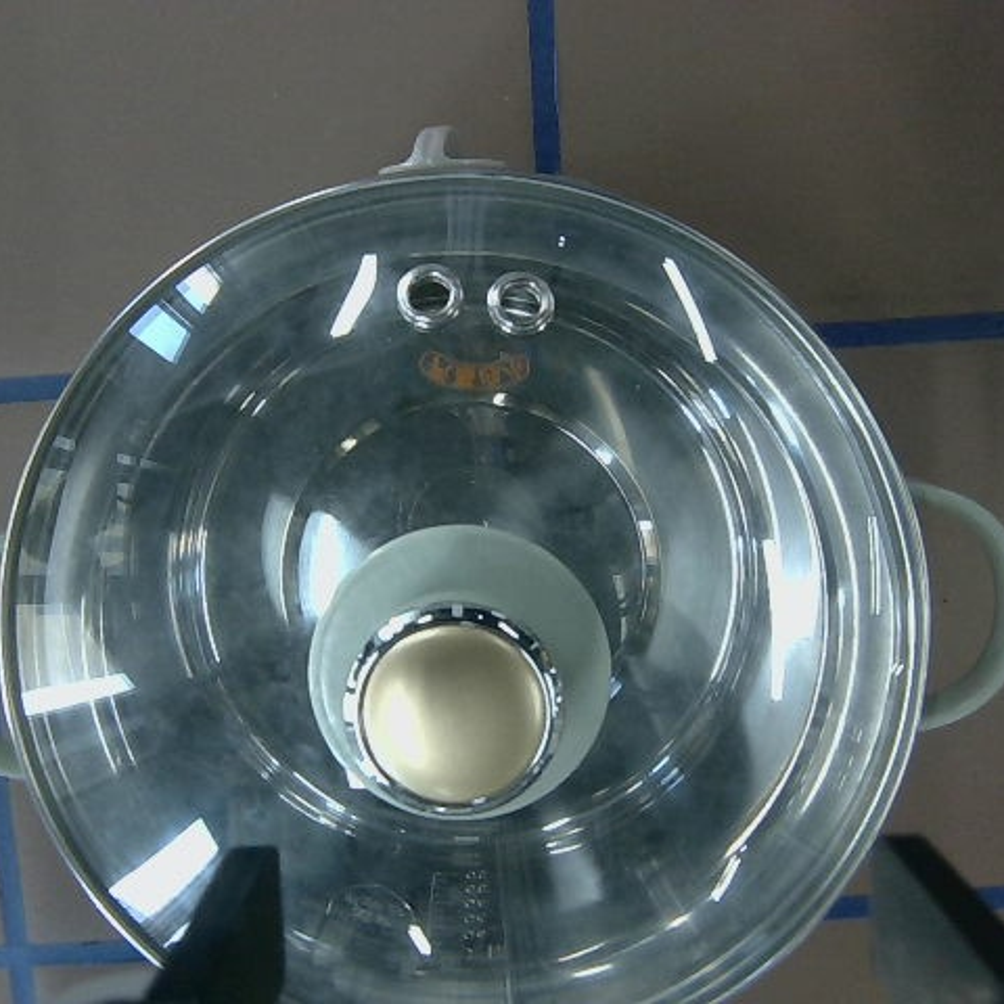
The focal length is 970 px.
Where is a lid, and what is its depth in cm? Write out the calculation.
Position in the image: (210, 523)
Edges: (4, 589), (922, 583)
Apparent span = sqrt((922 - 4)^2 + (589 - 583)^2) = 918 px
True span: about 23.8 cm
Distance = focal length * true span / apparent span = 970 * 23.8 / 918 = 25.1 cm
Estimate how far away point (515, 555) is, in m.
0.212
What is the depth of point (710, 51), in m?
0.366
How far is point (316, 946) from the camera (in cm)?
27.6
